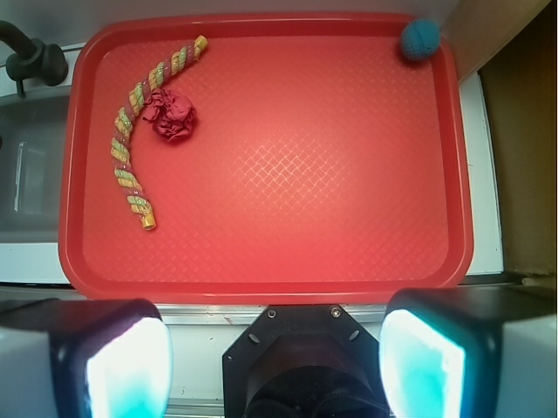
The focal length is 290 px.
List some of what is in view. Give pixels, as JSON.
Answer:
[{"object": "rope", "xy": [120, 152]}]

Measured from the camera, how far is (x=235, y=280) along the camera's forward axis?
0.28 metres

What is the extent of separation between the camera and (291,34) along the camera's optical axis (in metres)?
0.31

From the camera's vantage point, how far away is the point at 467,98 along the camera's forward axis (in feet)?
0.97

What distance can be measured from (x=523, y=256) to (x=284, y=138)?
10.35 inches

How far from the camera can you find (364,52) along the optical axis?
0.993 ft

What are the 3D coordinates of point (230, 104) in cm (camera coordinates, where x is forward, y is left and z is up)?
(30.0, 3.6, 11.5)

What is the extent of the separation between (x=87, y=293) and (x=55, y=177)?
0.14 metres

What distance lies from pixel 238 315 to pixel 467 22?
37.8 centimetres

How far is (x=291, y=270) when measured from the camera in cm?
28.1

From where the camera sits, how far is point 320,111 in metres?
0.30

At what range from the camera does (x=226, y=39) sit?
0.31 meters

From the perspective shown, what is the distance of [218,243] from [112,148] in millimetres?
149

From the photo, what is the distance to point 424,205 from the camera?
284 millimetres

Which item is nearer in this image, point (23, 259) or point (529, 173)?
point (529, 173)

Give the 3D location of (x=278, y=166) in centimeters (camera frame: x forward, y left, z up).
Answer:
(29.2, -1.4, 4.7)
